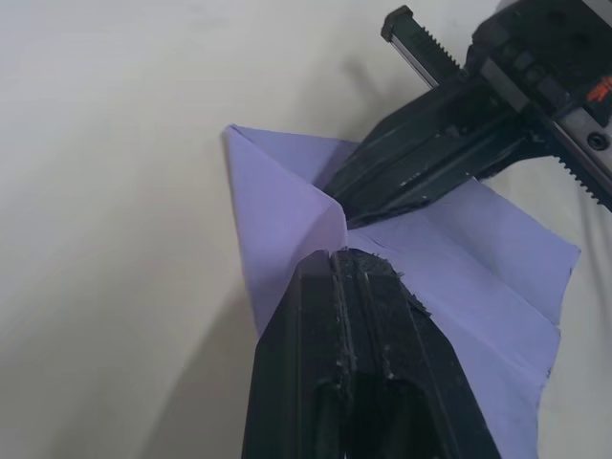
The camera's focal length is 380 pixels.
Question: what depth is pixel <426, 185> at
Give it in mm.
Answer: ~120 mm

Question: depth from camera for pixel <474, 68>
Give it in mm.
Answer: ~122 mm

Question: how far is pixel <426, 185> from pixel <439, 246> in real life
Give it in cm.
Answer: ~3.2 cm

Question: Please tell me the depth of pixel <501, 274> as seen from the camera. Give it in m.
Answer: ~0.151 m

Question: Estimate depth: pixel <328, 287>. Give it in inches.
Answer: ~2.7 in

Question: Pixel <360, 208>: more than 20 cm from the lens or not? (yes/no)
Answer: no

